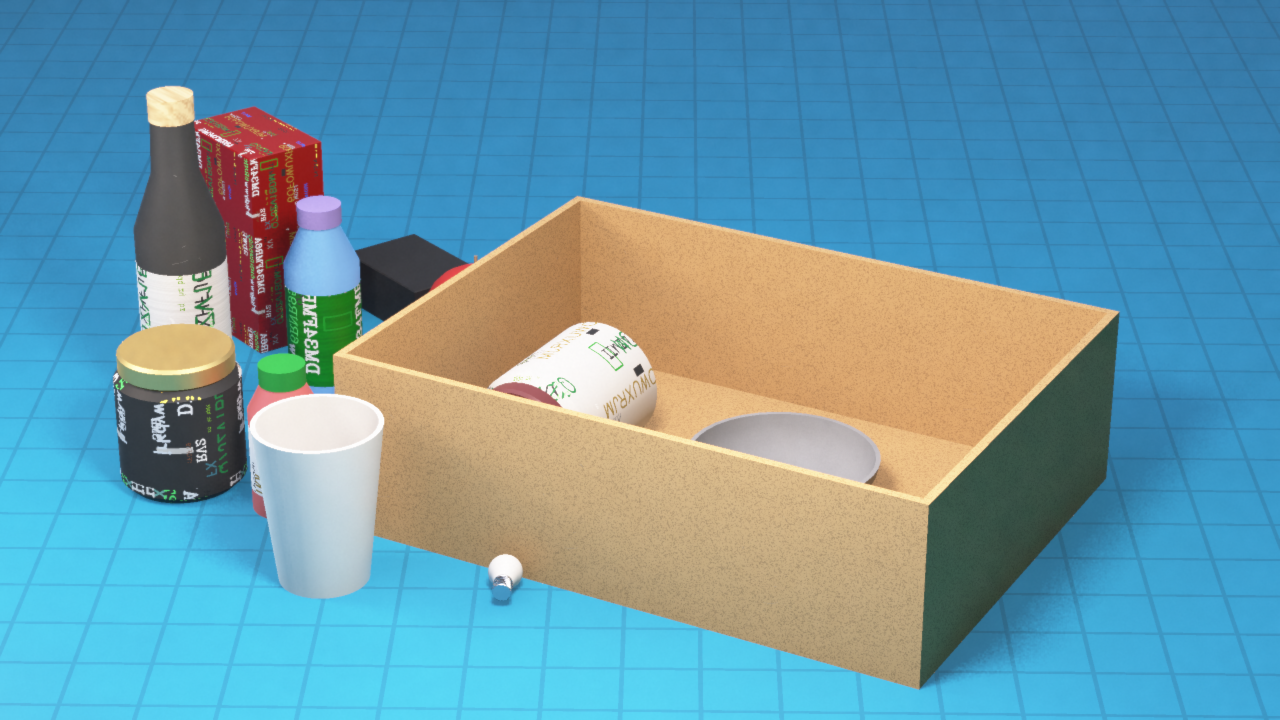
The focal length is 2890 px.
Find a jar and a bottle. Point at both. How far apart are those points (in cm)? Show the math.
Jar: at (179, 413), depth ≈ 182.5 cm
Bottle: at (179, 225), depth ≈ 189.2 cm
Difference across the image ≈ 12.2 cm
Depth difference = 189.2 - 182.5 = 6.7 cm
Total distance = √(difference across the image² + depth difference²) = √(12.2² + 6.7²) = 13.9 cm
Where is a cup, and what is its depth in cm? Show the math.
Pixel: (320, 489)
Edge pixels: (317, 394), (317, 598)
Size in pixels = 598 - 394 = 204 px
True size ≈ 12.4 cm
Distance from the camera = focal length × true size / size in pixels = 2890 × 12.4 / 204 = 175.7 cm
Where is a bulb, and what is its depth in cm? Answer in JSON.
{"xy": [504, 575], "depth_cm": 174.3}
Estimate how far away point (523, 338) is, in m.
1.981
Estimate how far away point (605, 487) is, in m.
1.714
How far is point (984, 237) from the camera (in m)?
2.263
